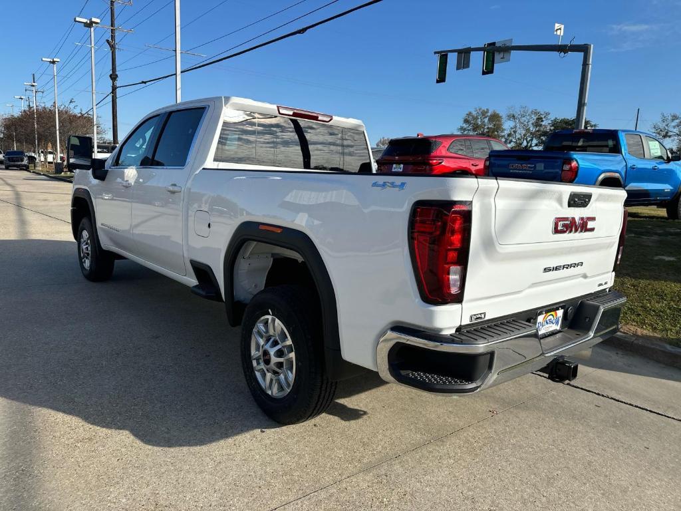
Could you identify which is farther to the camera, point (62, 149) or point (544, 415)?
point (62, 149)

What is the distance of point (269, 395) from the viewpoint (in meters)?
3.13

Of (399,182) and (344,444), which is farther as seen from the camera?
(344,444)

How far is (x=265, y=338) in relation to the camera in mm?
3168

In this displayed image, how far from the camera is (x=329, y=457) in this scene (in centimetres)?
279

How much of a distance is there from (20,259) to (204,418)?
6121 millimetres

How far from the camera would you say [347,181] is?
256 centimetres

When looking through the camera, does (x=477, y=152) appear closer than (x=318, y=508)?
No

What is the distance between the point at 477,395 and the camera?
3.67 meters

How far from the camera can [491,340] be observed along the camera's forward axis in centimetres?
229

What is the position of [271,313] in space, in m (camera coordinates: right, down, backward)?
(-0.41, 0.34, -3.03)

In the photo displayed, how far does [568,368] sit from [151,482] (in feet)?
7.38

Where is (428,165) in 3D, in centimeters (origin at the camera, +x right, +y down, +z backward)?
(219, -224, -1259)

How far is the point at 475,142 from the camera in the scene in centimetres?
1380

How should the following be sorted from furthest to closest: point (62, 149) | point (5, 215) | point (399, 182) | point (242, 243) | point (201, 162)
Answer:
point (62, 149)
point (5, 215)
point (201, 162)
point (242, 243)
point (399, 182)

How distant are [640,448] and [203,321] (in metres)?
3.75

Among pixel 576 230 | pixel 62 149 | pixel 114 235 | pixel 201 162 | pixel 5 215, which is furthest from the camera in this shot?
pixel 62 149

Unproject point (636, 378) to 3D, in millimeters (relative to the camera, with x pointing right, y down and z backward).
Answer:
(2405, 1001, -4105)

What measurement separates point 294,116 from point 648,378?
3.72 metres

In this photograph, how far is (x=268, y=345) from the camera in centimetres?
313

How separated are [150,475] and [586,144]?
35.0ft

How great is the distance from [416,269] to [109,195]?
443 centimetres

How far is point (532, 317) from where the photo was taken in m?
2.70
